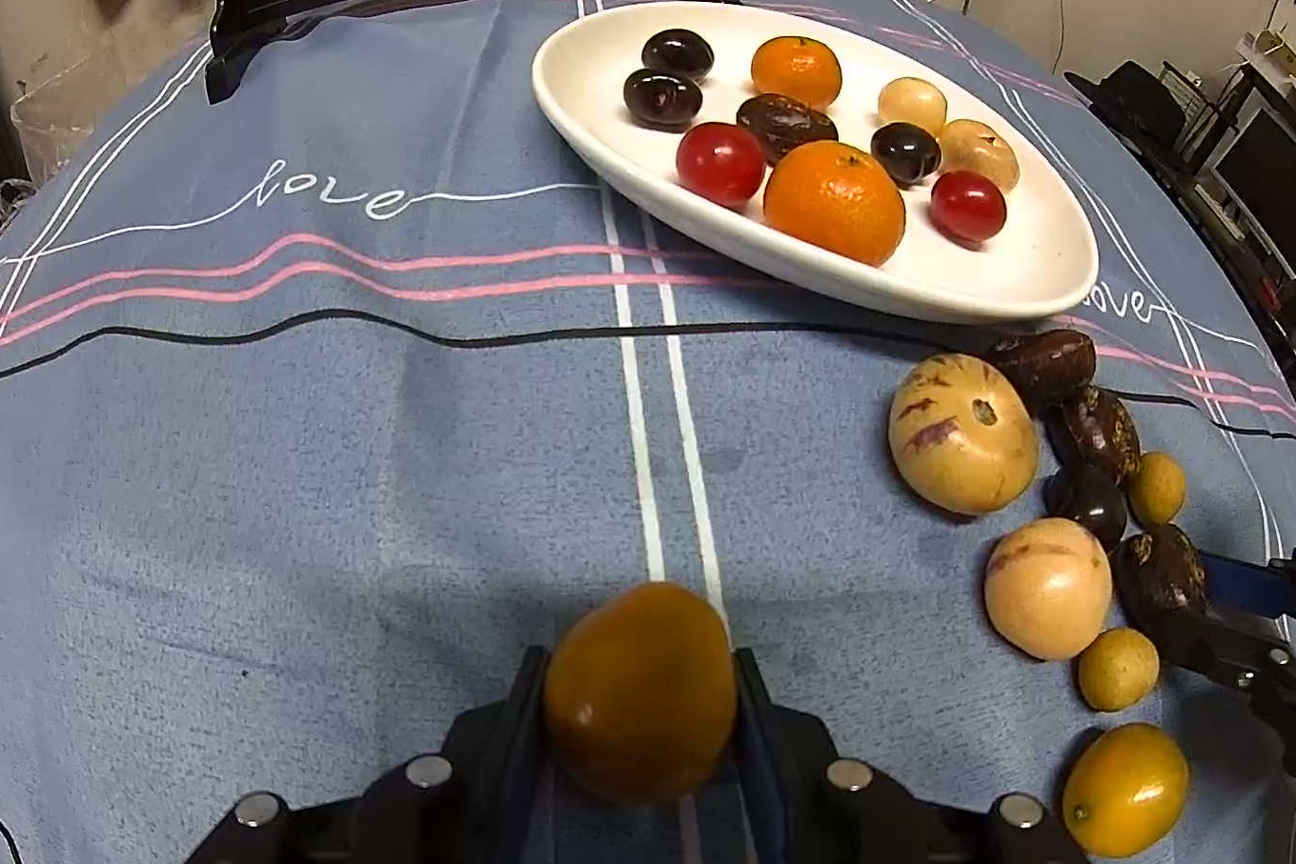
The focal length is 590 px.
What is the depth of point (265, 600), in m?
0.12
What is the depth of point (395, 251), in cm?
16.9
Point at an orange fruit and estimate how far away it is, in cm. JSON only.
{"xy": [829, 195], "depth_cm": 14.4}
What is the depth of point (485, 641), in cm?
12.4
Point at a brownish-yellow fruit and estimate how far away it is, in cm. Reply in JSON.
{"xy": [638, 698], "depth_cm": 9.2}
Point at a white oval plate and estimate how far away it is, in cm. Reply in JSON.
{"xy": [1036, 268], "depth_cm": 19.1}
